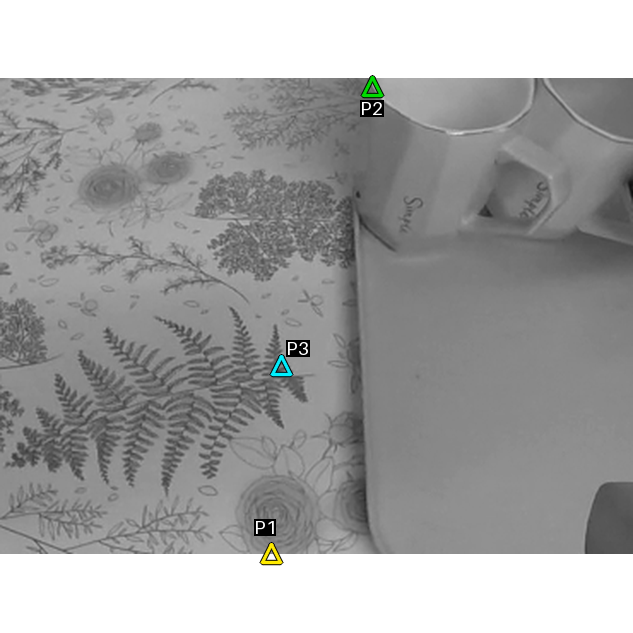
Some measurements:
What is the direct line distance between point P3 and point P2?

Measured in 3D, the distance from point P3 to point P2 is 15.4 cm.

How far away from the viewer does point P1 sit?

From the viewpoint of this photo, point P1 is 31.8 cm away.

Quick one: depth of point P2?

The camera sees point P2 at a depth of 32.5 cm.

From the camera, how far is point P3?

The camera sees point P3 at a depth of 37.0 cm.

